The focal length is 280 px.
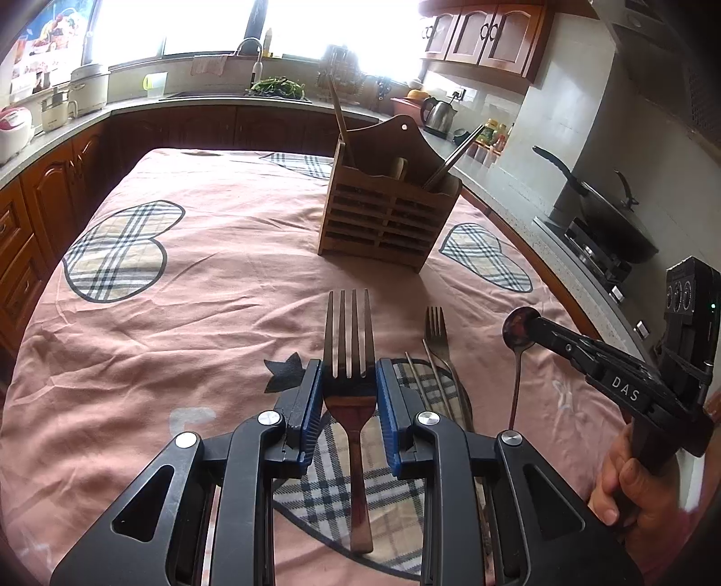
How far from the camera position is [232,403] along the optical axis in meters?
0.183

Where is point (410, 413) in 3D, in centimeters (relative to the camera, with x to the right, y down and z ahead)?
(2.0, 3.8, 8.2)

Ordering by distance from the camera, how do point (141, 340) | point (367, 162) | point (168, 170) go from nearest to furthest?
point (141, 340) < point (367, 162) < point (168, 170)

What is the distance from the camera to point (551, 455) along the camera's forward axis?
0.201 meters

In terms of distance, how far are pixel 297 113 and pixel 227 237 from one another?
1.152m

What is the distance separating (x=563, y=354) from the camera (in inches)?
5.94

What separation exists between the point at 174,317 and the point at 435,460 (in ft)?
0.782

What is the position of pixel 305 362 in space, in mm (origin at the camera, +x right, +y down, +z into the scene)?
(-35, 56, 228)

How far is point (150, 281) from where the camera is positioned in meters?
0.236

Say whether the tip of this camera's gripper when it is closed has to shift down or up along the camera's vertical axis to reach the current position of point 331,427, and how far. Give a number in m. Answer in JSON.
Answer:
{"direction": "down", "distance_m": 0.065}

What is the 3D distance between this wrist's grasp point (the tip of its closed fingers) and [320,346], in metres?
0.115

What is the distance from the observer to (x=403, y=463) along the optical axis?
6.4 centimetres

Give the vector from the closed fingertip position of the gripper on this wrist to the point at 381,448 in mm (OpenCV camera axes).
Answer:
(27, 83, 60)

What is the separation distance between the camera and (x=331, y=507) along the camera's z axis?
14.8 cm

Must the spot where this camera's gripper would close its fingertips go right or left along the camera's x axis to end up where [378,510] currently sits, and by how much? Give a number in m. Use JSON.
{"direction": "right", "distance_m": 0.022}

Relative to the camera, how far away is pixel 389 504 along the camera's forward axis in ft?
0.516

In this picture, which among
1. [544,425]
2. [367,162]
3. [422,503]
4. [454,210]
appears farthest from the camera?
[454,210]

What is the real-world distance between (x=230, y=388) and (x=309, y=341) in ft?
0.274

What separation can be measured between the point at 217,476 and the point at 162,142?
1533mm

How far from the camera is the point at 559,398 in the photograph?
0.256m

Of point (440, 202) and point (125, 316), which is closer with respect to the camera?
point (125, 316)

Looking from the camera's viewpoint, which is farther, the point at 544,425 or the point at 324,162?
the point at 324,162

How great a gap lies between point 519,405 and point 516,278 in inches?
10.34

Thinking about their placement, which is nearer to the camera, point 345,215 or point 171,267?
point 171,267

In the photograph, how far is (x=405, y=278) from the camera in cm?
34.9

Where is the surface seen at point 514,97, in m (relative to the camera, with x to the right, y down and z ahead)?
(0.862, -1.021, 0.962)

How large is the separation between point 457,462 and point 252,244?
12.47 inches
